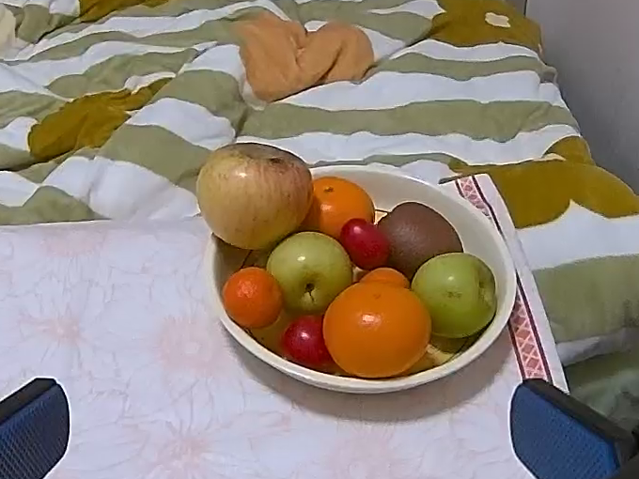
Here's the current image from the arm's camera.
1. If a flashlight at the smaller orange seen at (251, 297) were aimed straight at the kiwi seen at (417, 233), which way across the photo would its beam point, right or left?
right
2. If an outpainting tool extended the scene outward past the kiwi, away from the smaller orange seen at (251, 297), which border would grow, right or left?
right
